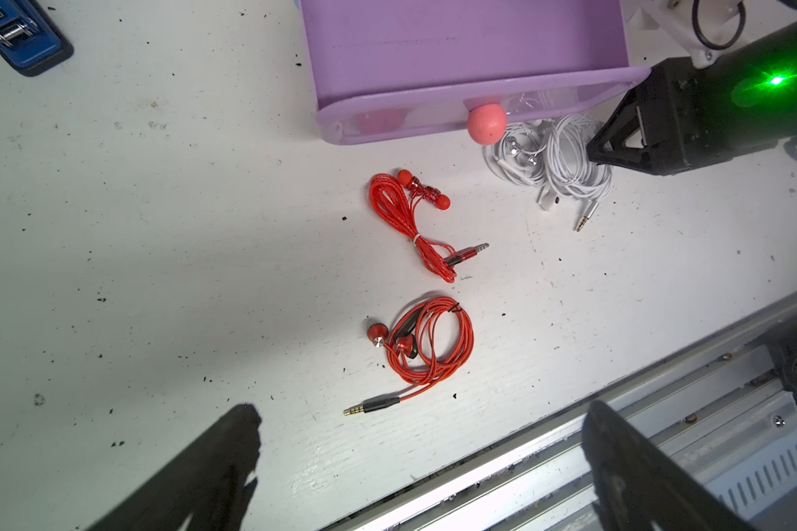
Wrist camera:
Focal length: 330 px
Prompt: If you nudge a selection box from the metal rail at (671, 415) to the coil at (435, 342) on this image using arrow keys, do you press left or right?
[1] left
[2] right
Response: 1

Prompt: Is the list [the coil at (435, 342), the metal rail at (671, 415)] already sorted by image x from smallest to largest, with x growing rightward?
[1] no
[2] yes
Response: 2

